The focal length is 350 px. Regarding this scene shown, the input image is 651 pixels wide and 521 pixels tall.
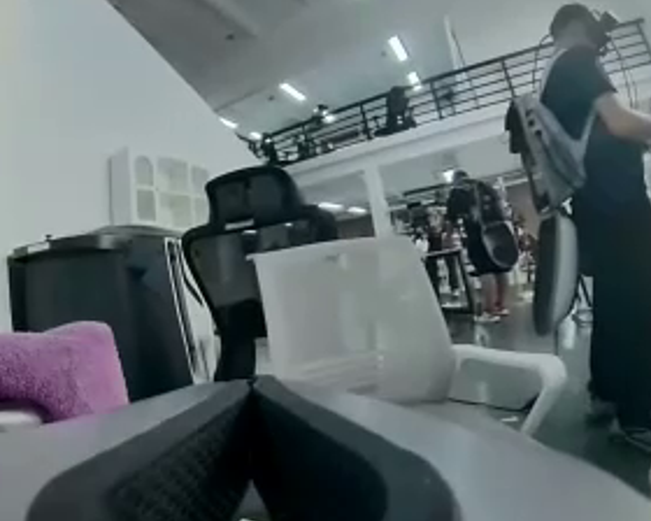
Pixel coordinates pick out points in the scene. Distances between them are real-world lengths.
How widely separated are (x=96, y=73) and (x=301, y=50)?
4.674 meters

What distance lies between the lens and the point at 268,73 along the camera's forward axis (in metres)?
6.120

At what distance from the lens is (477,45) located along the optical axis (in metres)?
5.358

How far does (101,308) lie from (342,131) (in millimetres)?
5953

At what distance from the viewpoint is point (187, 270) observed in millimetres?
1404

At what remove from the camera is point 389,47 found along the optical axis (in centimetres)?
605.4

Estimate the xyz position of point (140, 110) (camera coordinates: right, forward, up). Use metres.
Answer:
(-1.621, 2.646, 1.327)

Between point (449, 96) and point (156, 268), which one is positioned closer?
point (156, 268)

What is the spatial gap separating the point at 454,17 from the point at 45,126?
6445mm

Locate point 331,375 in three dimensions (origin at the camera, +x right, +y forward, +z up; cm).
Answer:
(1.8, 83.9, -27.2)

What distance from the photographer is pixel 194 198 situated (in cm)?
292.5

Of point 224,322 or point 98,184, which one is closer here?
point 224,322

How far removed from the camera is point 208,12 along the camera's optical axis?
16.344ft

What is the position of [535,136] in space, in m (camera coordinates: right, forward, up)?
(0.742, 1.125, 0.400)

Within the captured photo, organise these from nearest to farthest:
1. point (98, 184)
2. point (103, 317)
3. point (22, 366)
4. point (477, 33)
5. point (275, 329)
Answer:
1. point (22, 366)
2. point (275, 329)
3. point (103, 317)
4. point (98, 184)
5. point (477, 33)

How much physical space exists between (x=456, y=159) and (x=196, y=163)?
448.2 centimetres

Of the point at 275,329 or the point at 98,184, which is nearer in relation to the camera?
the point at 275,329

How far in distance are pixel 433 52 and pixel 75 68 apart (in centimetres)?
628.3

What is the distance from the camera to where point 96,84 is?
2198 mm

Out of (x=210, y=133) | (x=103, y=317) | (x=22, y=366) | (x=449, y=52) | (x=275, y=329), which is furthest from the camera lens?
(x=449, y=52)

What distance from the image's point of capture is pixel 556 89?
1058mm

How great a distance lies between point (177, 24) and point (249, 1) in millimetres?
1396

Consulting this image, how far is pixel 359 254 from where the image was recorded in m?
0.970
